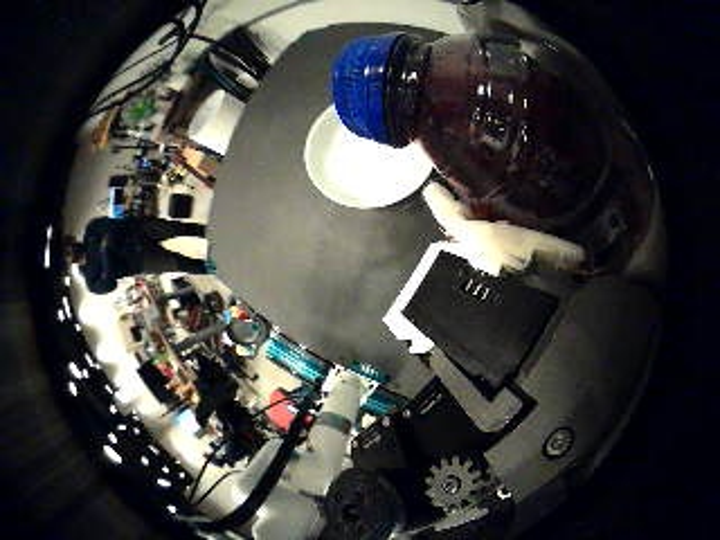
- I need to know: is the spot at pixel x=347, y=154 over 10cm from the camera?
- Yes
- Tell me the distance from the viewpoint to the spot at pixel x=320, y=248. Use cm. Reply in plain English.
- The camera sees the spot at pixel x=320, y=248 at a depth of 31.7cm.
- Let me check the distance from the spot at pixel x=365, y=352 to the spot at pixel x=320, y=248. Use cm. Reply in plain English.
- The 3D distance between the spot at pixel x=365, y=352 and the spot at pixel x=320, y=248 comes to 22.6cm.
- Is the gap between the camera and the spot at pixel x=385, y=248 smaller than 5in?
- No
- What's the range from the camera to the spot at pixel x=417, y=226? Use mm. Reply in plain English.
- The camera is separated from the spot at pixel x=417, y=226 by 265mm.
